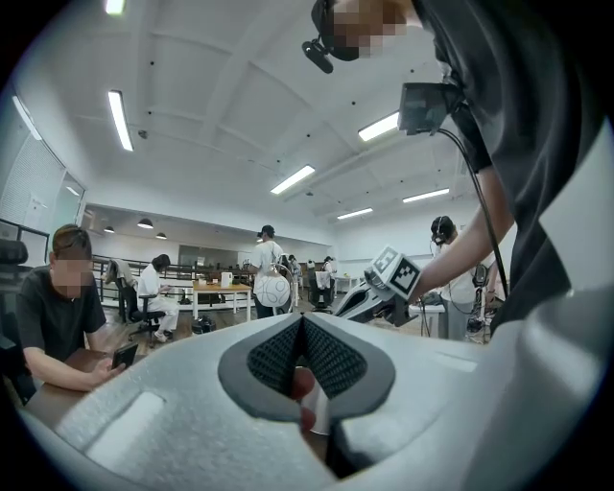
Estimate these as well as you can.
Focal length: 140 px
Prompt: Give the depth of point 274,127 relative to the camera.
Response: About 7.7 feet

Prompt: Between point 319,136 and point 213,164, which is nearer the lens?
Response: Point 319,136

Prompt: Point 362,233 — depth?
Response: About 18.4 feet

